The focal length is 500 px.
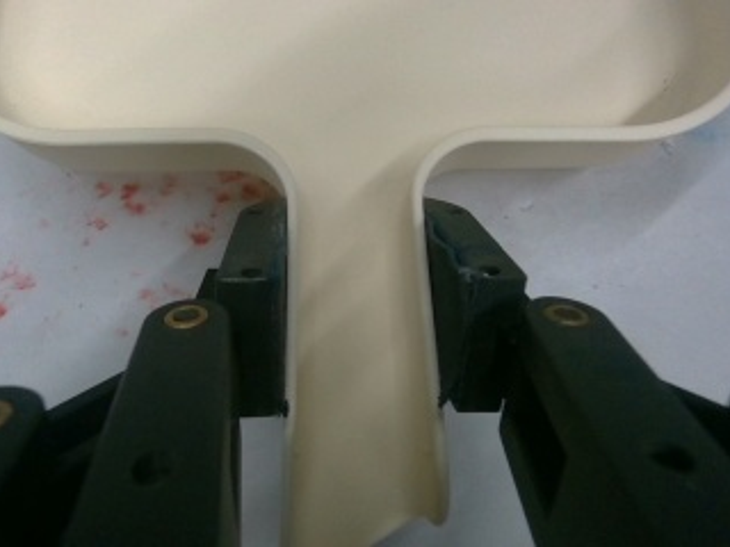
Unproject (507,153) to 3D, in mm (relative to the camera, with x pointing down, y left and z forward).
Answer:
(-24, -28, 100)

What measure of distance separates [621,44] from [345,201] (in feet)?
0.247

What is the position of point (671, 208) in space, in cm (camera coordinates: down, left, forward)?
(-1.7, -7.8, 13.2)

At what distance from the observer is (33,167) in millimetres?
118

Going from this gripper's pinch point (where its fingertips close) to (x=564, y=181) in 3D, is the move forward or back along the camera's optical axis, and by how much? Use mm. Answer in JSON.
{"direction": "forward", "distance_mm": 23}

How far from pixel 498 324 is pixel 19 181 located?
4.68 inches

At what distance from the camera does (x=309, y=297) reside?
0.101 metres

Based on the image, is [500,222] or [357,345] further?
[500,222]

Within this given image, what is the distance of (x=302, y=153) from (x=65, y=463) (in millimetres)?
74

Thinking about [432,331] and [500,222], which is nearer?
[432,331]

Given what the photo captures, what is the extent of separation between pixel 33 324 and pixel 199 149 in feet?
0.221

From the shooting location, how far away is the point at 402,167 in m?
0.110

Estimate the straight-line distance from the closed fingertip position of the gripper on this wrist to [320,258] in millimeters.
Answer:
7

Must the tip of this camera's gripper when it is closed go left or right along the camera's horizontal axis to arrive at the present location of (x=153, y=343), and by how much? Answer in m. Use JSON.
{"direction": "left", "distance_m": 0.024}

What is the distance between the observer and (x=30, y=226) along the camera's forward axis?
117 millimetres

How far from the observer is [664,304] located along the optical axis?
0.423 ft

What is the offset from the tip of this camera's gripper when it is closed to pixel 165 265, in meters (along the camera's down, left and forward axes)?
(0.003, 0.045, 0.011)

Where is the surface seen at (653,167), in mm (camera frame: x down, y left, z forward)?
(-27, -74, 133)

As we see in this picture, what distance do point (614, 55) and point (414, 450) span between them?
100mm

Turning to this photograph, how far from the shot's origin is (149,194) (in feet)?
0.393

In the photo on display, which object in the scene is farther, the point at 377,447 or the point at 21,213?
the point at 21,213

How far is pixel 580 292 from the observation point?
127 millimetres

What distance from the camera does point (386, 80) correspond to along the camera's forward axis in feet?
0.368

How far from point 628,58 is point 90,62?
0.123 metres

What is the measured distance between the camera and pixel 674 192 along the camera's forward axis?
0.133m
